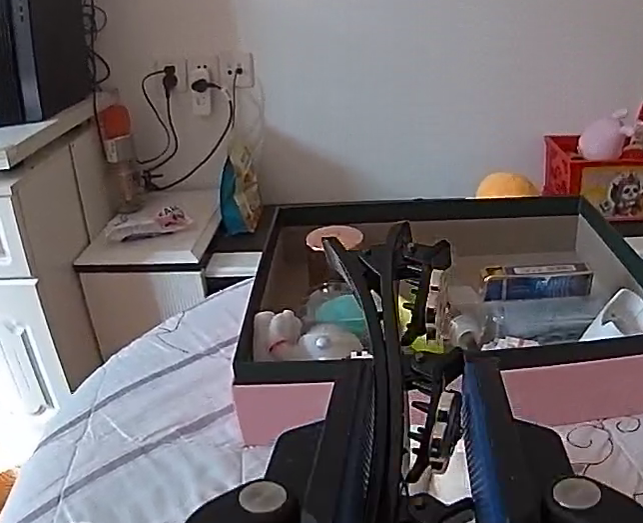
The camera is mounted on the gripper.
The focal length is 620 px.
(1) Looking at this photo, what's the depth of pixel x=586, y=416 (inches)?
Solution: 13.7
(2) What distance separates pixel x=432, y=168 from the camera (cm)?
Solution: 155.9
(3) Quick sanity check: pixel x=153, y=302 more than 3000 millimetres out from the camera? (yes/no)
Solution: no
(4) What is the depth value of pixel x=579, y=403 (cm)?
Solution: 34.4
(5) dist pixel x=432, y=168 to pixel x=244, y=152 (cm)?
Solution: 48.5
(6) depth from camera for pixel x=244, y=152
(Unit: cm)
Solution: 147.9
